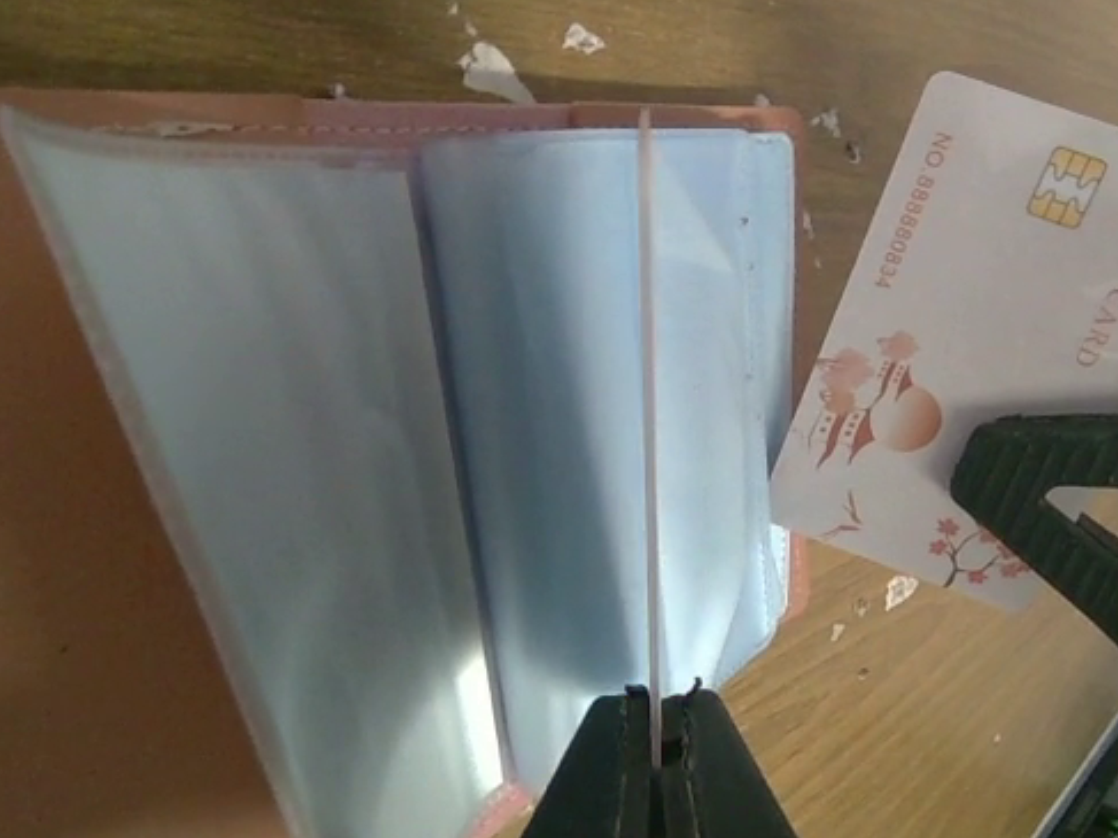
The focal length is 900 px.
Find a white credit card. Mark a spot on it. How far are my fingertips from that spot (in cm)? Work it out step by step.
Where the fingertips would meet: at (660, 752), depth ≈ 9.5 cm
White credit card: at (1047, 246), depth ≈ 14.7 cm
Forward = object depth - fingertip depth = 14.7 - 9.5 = 5.2 cm
Right of the fingertips ≈ 6.4 cm
Down from the fingertips ≈ -6.4 cm
Total distance = sqrt(forward^2 + right^2 + down^2) = sqrt(5.2^2 + 6.4^2 + (-6.4)^2) = 10.4 cm
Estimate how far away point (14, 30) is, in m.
0.086
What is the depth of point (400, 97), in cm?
11.7
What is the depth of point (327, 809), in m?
0.089
